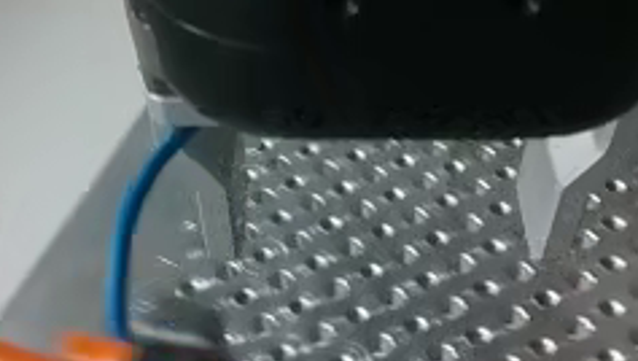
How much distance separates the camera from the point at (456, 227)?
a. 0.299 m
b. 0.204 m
a.
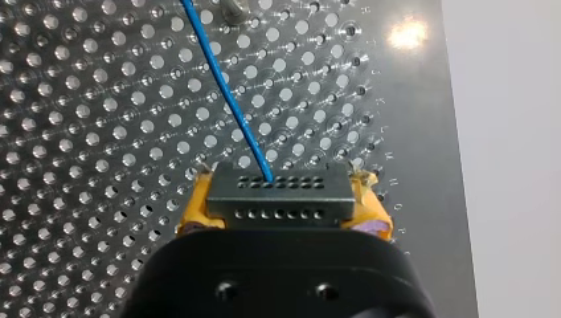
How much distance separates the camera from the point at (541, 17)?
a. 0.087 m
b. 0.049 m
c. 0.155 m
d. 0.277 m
d.
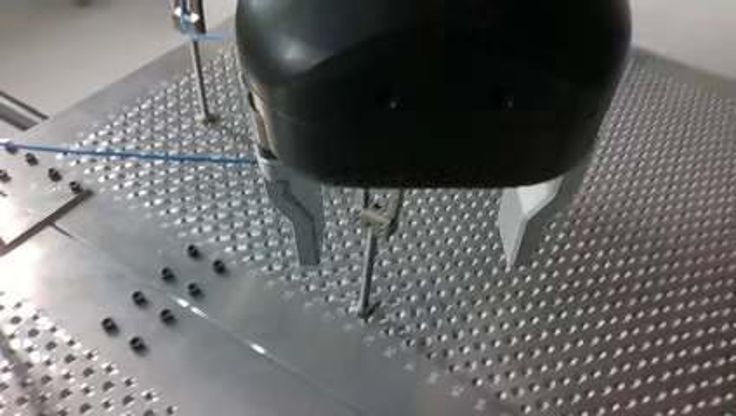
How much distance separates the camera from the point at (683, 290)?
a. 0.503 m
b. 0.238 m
a.
